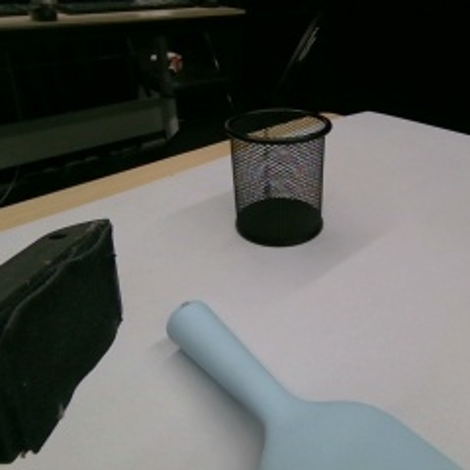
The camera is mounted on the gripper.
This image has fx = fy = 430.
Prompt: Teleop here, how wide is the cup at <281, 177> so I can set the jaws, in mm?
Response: ~75 millimetres

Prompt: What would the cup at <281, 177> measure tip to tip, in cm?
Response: ~12.7 centimetres

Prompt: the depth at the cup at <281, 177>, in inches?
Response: ~13.6 inches

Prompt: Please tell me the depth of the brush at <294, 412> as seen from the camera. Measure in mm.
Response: ~194 millimetres

